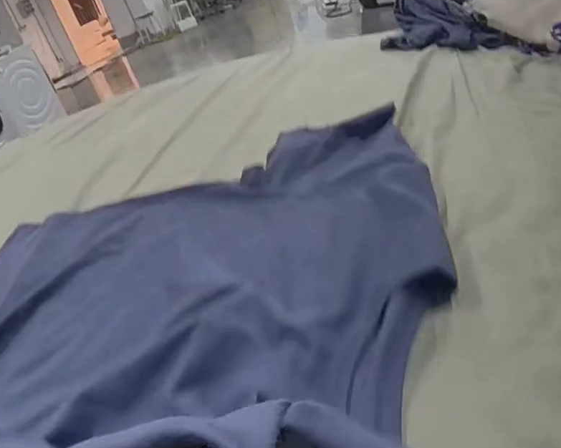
Question: The spot at pixel column 530, row 285 — depth, in inches? Leave out the unit.
Answer: 10.8

Question: How far from the camera would you say the spot at pixel column 326, row 348 is, in inches? Leave out the unit.
Answer: 11.0

Question: So how far away from us is the spot at pixel column 83, row 177 in this picture, in inches? Leave out the unit.
Answer: 27.9

Question: I want to know how far the spot at pixel column 100, row 242 is from the camera. Measure in inches. Leave out the unit.
Answer: 18.9

Question: At what distance from the camera does the spot at pixel column 43, row 285 appear, in inches? Leave out the unit.
Answer: 17.2

